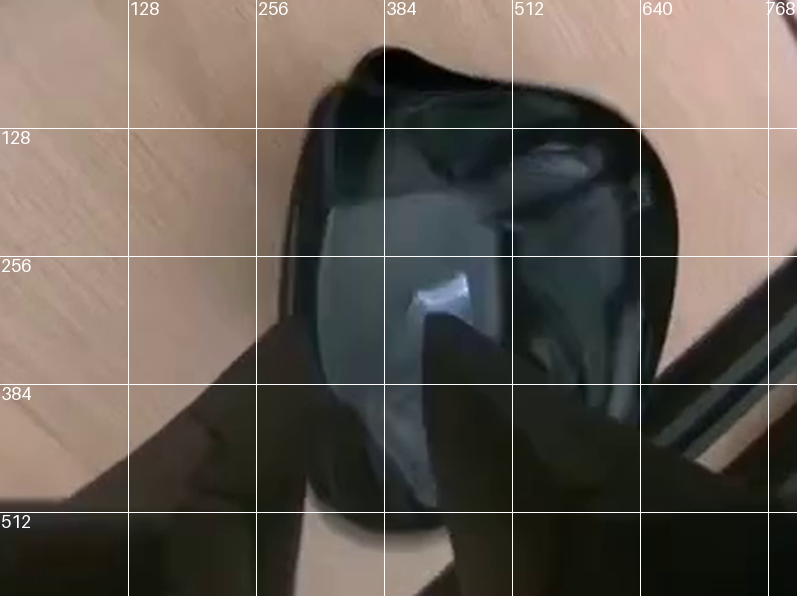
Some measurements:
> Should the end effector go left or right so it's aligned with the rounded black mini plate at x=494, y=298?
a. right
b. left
a. right
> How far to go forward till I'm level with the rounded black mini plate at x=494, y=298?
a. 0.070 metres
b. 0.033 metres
b. 0.033 metres
